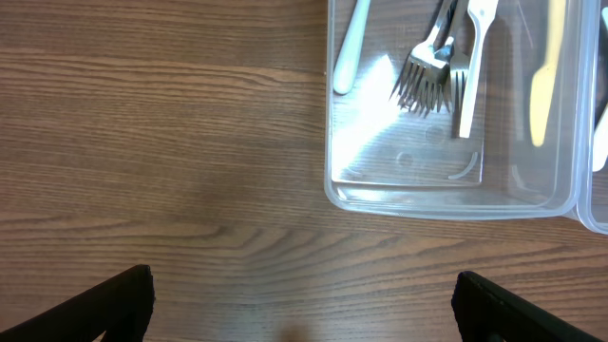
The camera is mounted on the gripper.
In the camera picture, the jaws need to travel toward the yellow knife by going up.
The lateral shift required before the jaws line up with the yellow knife is 24.6 centimetres right.
The axial distance from the jaws to the yellow knife is 25.4 centimetres.
